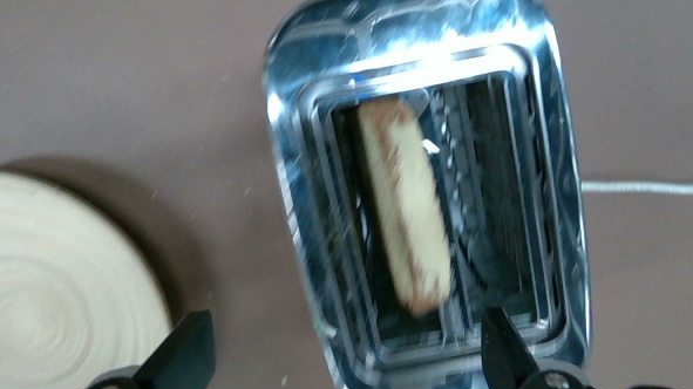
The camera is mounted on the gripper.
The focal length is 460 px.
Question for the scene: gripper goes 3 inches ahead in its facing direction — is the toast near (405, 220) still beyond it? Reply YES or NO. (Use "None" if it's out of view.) NO
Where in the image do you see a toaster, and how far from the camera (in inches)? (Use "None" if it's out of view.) (550, 103), 9.0 inches
